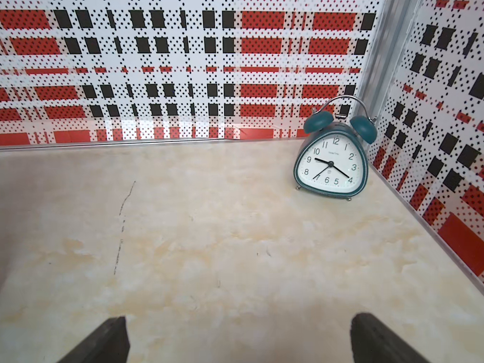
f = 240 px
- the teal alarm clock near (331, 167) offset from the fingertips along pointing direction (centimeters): 22.0
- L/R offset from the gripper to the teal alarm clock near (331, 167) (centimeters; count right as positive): +11.5
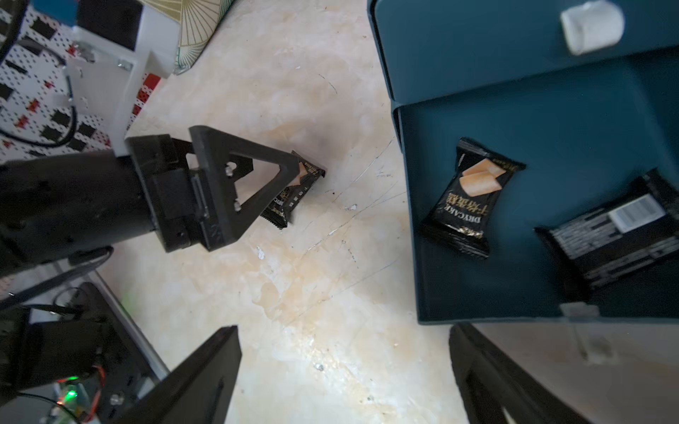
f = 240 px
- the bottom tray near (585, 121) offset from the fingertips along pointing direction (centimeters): 14.2
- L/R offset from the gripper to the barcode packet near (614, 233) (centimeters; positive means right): +18.2
